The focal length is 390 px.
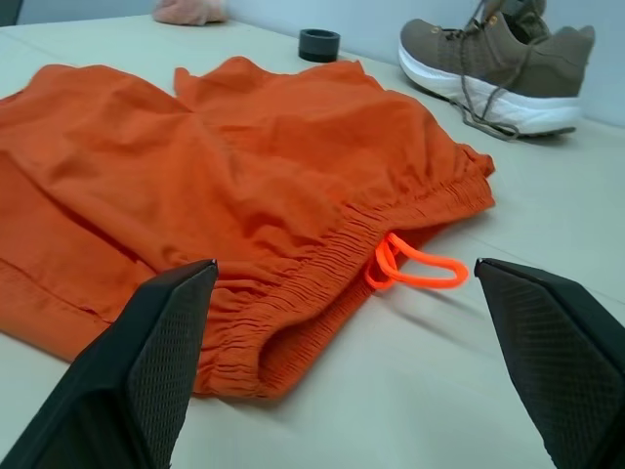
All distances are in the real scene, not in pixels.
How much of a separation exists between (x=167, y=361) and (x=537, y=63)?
0.465 metres

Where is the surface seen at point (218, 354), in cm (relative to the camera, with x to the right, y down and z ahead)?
(-3.6, 4.8, 15.3)

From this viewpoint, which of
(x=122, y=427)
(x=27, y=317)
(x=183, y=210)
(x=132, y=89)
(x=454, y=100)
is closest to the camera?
(x=122, y=427)

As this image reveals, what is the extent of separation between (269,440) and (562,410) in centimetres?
9.9

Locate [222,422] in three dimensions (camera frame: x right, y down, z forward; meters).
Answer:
(-0.032, 0.069, 0.140)

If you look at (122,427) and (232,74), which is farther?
(232,74)

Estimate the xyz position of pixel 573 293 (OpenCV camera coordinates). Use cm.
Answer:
(5.0, 1.1, 7.2)

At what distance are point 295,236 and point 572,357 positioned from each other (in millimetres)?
168

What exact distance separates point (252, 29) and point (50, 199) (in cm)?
60.7

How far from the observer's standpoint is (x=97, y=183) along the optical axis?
0.770 feet

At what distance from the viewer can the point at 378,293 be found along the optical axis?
205mm

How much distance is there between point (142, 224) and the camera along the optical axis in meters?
0.205

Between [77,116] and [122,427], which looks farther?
[77,116]

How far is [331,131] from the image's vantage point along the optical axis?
324 mm

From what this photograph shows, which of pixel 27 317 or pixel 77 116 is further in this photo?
pixel 77 116

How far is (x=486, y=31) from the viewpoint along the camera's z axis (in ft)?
1.401

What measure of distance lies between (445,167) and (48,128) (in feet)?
0.995

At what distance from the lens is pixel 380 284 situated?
0.210 metres

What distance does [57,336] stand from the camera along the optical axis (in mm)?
158

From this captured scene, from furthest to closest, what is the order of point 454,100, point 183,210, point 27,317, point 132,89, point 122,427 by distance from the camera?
point 454,100 > point 132,89 > point 183,210 > point 27,317 > point 122,427

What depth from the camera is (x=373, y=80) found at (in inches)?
18.63

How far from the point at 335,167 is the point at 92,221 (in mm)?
177

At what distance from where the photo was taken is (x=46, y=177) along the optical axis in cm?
22.8
